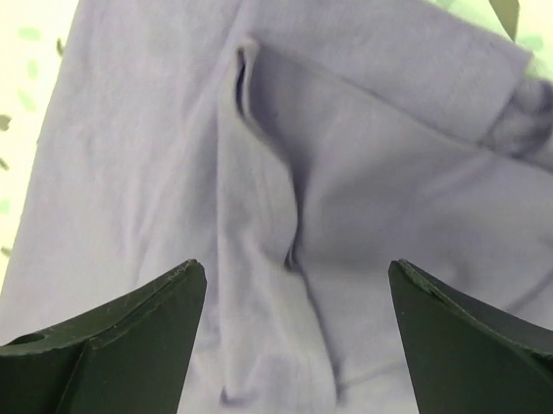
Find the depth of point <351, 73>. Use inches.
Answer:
Approximately 6 inches.
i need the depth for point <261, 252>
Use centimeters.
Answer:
Depth: 19 centimeters.
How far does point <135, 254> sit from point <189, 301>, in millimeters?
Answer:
They're about 101 millimeters apart.
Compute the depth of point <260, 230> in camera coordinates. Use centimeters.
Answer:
It's 18 centimeters away.
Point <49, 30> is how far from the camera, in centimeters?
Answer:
That's 19 centimeters.
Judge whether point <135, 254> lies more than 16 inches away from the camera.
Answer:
no
